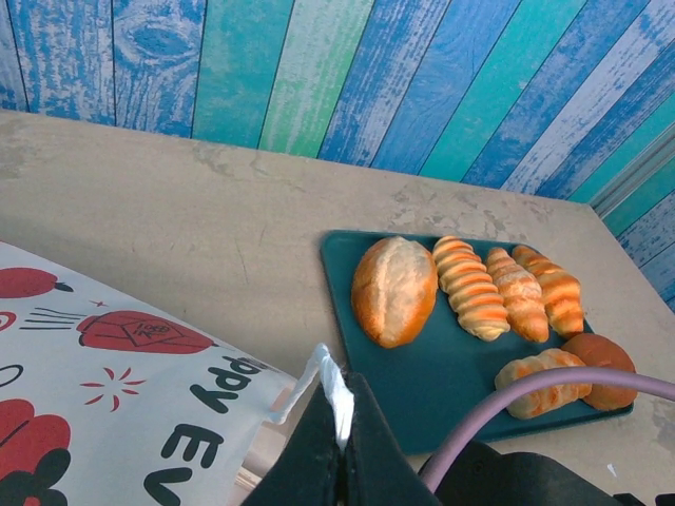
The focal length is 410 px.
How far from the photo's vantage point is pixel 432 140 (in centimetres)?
67.6

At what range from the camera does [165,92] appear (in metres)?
0.523

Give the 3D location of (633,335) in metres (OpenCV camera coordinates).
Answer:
(0.450, 0.126, 0.623)

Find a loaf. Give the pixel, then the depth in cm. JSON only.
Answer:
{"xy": [394, 290], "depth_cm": 43.0}

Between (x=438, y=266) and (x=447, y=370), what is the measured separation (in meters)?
0.137

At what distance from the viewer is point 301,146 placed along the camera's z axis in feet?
2.067

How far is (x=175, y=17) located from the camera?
1.518 ft

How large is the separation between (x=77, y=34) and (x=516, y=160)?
688mm

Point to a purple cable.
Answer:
(526,384)

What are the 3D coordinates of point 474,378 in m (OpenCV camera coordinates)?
(0.150, 0.140, 0.458)

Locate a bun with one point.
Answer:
(600,364)

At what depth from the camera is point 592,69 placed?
0.632 metres

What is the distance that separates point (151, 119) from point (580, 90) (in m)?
0.657

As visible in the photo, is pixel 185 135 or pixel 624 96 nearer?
pixel 185 135

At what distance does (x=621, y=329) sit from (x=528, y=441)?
12.05 inches

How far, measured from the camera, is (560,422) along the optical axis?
0.460m

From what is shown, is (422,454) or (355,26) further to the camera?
(355,26)

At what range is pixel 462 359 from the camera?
46.8 cm

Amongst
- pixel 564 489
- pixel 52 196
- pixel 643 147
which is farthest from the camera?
pixel 643 147

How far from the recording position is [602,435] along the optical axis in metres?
0.476
